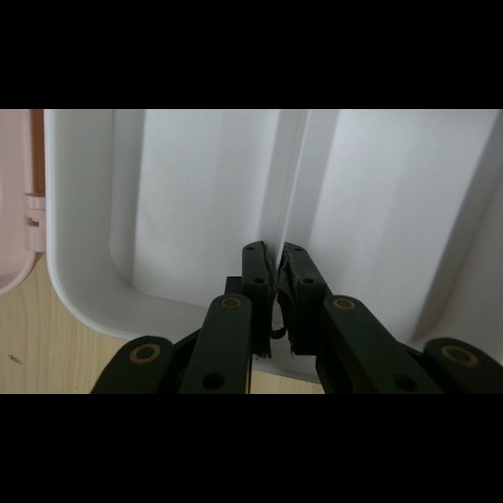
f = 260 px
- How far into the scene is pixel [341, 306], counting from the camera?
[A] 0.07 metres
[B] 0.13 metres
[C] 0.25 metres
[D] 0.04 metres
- A
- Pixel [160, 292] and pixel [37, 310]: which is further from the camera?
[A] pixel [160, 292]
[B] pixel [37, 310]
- B
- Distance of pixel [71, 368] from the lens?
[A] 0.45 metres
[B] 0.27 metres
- B
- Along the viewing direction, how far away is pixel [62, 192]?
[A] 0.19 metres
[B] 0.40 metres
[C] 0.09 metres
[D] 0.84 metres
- C
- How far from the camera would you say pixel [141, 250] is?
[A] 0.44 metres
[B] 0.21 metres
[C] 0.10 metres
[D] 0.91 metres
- C
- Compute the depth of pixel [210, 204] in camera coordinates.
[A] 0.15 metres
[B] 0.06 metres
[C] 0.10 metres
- C
